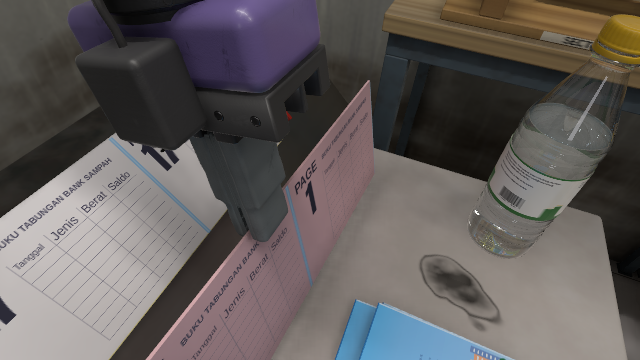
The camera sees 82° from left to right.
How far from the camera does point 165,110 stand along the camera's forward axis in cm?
13.0

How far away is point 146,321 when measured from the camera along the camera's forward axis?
0.283 m

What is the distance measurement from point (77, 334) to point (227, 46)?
0.236 metres

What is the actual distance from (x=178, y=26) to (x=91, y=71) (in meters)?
0.034

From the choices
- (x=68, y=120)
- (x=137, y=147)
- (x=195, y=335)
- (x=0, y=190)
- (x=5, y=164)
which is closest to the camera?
(x=195, y=335)

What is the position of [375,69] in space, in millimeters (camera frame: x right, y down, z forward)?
(167, -332, 1109)

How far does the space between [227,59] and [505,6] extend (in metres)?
0.364

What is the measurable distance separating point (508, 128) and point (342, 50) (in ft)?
1.763

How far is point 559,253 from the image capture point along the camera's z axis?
36.8 cm

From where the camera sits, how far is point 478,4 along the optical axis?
418mm

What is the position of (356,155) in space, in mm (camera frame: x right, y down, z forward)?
(35, -24, 356)

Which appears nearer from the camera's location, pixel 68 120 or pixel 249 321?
pixel 249 321

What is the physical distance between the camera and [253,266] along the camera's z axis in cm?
22.8

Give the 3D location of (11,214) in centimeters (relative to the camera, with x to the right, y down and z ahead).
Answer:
(-20.2, 2.3, 24.1)

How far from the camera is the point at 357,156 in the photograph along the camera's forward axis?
1.177 feet

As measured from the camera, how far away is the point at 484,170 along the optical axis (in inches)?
46.92

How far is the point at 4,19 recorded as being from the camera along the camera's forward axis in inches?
31.83

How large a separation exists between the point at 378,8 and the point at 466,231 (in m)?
0.799

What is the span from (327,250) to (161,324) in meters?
0.147

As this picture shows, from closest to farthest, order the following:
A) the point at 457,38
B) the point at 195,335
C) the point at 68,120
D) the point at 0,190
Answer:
the point at 195,335 < the point at 457,38 < the point at 0,190 < the point at 68,120

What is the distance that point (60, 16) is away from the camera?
3.012 ft

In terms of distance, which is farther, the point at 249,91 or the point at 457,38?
the point at 457,38

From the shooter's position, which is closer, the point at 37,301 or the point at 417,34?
the point at 37,301
